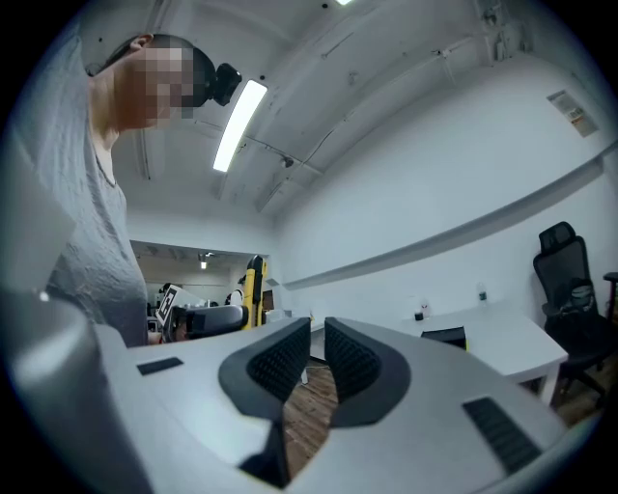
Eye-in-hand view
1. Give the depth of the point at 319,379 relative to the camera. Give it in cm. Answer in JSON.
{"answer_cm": 155.1}
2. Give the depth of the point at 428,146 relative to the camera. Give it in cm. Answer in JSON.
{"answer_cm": 109.3}
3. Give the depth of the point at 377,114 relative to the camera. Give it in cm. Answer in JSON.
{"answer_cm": 140.1}
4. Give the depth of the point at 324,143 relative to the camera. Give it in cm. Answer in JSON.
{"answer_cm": 178.1}
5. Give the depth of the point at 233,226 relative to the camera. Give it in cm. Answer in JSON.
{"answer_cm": 268.1}
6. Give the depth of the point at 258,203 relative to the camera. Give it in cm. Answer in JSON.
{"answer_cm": 307.7}
